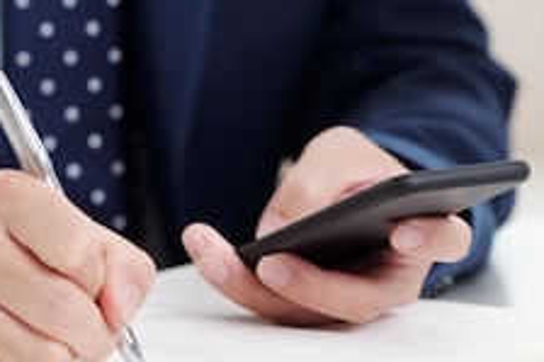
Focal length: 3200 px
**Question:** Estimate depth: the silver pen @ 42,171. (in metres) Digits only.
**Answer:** 1.214

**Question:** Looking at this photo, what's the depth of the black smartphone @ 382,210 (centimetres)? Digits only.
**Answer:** 126.1

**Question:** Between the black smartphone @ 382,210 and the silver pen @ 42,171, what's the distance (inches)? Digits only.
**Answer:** 5.4

